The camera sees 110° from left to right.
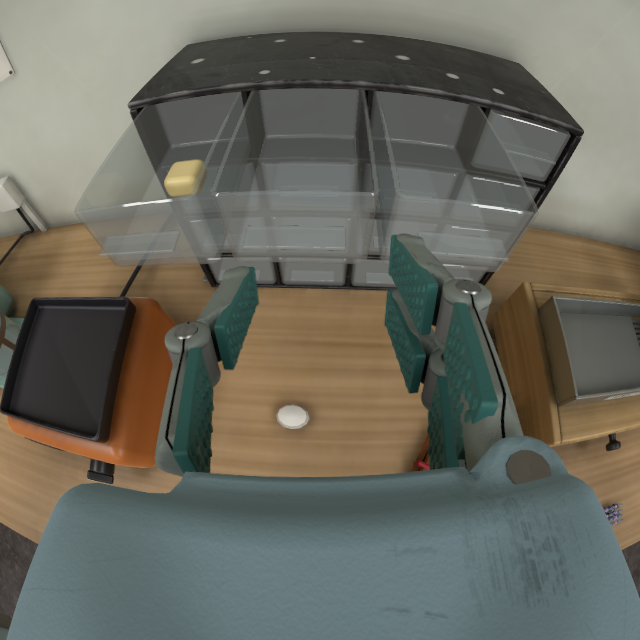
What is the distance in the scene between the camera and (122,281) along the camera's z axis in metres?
0.480

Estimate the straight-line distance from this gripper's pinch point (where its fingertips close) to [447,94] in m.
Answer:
0.202

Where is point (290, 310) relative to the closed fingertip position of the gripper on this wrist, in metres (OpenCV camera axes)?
(-0.041, -0.006, 0.324)

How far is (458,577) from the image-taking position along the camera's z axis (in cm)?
2.6

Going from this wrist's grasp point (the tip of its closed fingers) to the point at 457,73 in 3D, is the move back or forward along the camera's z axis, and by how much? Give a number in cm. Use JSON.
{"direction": "forward", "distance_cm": 9.0}

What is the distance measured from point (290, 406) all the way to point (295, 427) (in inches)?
1.01

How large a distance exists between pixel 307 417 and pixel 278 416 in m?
0.034

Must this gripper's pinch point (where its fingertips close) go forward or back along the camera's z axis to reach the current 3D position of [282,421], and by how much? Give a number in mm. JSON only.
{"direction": "forward", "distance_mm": 242}

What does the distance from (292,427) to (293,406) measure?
25 mm

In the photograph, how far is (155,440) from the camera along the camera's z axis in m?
0.339

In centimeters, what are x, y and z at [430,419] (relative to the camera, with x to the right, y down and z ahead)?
(3.4, 3.1, 9.6)

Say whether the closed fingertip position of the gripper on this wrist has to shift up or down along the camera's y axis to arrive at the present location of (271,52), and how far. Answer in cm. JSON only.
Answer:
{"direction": "up", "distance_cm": 23.8}

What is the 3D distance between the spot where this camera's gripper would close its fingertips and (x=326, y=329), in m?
0.312

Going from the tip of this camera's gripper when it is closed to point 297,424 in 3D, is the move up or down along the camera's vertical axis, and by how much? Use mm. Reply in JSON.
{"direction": "down", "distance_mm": 128}

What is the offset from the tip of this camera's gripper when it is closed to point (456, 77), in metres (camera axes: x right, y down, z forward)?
(0.116, -0.200, 0.084)

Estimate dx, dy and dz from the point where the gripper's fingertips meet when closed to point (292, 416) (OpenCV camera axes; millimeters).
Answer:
(-33, 118, 241)

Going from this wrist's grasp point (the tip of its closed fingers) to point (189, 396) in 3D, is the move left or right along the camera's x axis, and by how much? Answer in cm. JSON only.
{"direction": "left", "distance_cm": 3.2}

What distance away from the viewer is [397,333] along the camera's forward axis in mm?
130

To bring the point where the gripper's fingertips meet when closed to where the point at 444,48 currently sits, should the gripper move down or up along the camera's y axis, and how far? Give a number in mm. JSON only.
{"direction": "up", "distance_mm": 286}

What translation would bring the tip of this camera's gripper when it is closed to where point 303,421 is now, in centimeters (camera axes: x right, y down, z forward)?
(-2.0, 12.5, 24.2)
